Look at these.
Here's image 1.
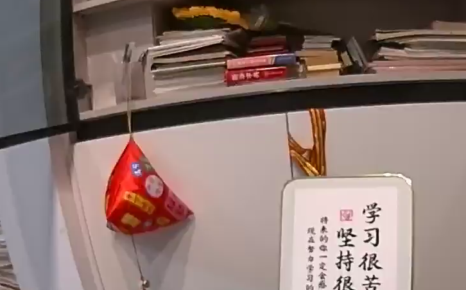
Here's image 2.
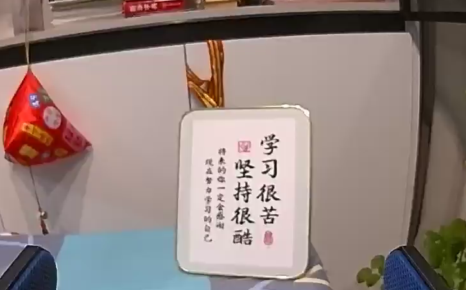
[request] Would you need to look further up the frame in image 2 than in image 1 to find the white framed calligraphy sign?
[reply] Yes.
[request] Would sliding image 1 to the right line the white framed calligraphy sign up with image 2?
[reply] No.
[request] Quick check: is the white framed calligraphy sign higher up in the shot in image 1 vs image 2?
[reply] No.
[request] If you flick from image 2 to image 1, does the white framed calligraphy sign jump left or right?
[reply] Right.
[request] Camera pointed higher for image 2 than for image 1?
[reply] No.
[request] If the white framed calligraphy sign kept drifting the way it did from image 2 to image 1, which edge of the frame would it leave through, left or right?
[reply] Right.
